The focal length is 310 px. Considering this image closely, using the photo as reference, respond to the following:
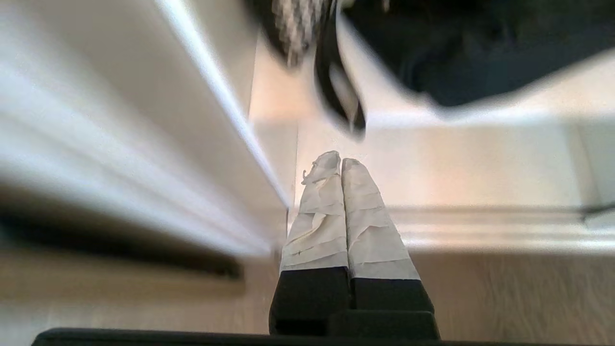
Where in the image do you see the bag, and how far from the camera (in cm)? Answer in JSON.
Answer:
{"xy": [481, 53], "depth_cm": 30.6}

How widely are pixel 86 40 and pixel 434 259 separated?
85.5cm

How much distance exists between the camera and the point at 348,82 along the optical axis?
39.8 cm

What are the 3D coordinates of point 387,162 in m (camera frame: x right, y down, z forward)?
(0.216, -0.038, 0.859)

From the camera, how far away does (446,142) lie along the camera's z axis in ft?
2.836

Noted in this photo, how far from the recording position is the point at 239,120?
16.46 inches

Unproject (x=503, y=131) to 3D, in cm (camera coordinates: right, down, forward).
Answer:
(54.5, -12.5, 86.3)

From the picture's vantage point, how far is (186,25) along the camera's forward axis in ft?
0.896

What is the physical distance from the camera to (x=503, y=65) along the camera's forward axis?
0.321 metres

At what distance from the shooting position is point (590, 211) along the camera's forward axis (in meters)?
0.770

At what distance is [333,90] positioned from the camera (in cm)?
36.2

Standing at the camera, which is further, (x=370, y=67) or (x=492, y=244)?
(x=492, y=244)

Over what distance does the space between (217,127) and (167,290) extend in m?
0.262

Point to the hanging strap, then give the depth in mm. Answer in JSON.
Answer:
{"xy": [338, 95], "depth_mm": 366}

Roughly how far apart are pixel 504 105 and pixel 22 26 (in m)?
0.451

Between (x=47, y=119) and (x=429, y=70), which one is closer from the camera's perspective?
(x=47, y=119)

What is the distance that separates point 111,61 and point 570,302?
1.048 m

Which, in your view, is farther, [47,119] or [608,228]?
[608,228]

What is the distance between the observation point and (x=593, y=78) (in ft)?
1.257
